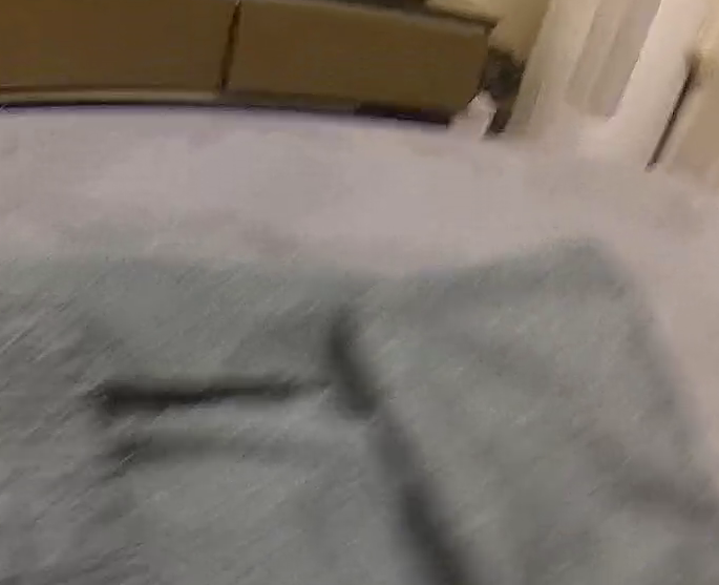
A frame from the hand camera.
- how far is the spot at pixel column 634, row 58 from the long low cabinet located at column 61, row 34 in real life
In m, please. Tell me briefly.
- Straight line: 1.33 metres.
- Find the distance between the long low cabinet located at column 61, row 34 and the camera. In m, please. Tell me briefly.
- Maybe 1.23 metres.
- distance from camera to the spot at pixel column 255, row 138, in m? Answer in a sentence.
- It's 0.49 metres away.
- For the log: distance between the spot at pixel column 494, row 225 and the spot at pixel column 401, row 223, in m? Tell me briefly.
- 0.06 metres
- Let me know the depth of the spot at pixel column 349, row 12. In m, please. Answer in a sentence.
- Its depth is about 1.47 metres.
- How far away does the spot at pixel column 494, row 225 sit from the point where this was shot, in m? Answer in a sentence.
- Its depth is about 0.45 metres.
